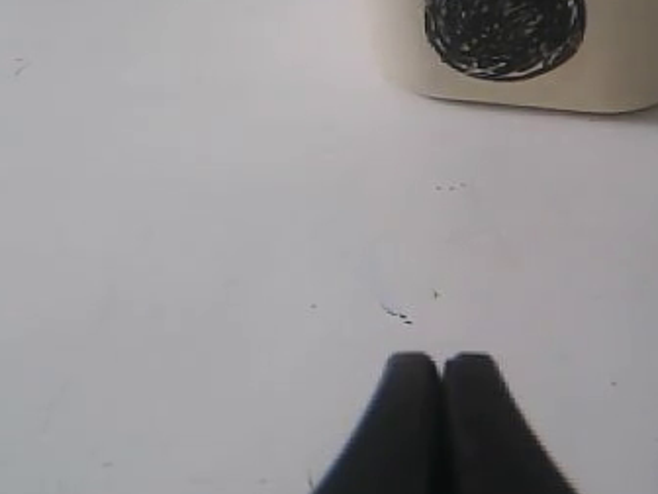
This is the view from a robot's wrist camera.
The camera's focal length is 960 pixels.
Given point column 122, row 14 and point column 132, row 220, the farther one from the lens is point column 122, row 14.
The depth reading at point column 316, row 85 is 17.8 inches.
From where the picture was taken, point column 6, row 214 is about 15.8 inches away.
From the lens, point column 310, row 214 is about 15.0 inches away.
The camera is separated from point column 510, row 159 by 15.5 inches.
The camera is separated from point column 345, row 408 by 12.2 inches.
